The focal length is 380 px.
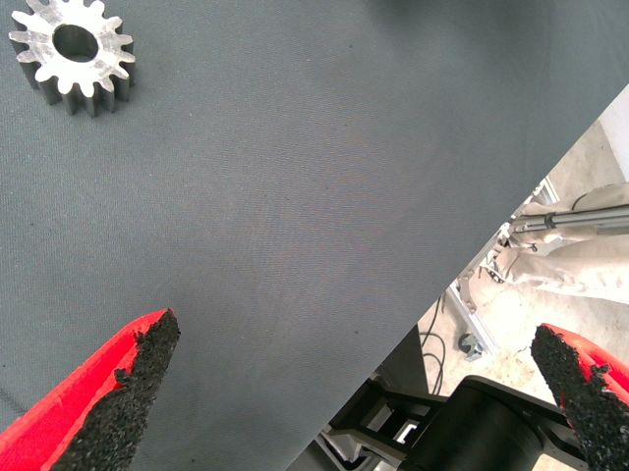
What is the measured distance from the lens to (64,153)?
0.163 m

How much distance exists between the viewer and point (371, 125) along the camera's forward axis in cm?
23.9

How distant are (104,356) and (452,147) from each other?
0.255 m

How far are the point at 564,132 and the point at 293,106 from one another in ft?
0.861

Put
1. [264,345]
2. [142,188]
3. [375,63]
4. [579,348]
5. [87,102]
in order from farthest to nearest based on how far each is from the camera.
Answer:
[375,63]
[264,345]
[142,188]
[87,102]
[579,348]

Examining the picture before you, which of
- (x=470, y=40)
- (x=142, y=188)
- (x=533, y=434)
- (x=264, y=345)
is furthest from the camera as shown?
(x=533, y=434)

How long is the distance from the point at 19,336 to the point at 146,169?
0.284 ft

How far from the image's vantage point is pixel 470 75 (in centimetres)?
28.3

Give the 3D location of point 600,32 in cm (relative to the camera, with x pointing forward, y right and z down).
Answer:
(37.2, 27.4, -20.3)

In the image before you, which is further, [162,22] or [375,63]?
[375,63]

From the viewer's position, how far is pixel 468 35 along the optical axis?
0.285 metres

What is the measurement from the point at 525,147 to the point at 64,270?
1.066ft

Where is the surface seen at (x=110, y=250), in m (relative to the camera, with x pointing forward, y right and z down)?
(0.170, -0.094, 0.005)

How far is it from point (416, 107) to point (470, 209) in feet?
0.271

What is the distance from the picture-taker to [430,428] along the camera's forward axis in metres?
0.501

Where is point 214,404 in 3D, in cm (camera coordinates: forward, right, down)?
(18.8, -5.3, 8.2)

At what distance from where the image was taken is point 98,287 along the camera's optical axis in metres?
0.167

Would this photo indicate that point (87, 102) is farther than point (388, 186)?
No

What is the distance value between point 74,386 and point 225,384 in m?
0.133

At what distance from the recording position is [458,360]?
4.691ft

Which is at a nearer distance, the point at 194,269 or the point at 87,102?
the point at 87,102

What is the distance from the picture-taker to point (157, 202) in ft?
0.590

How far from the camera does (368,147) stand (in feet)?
0.779
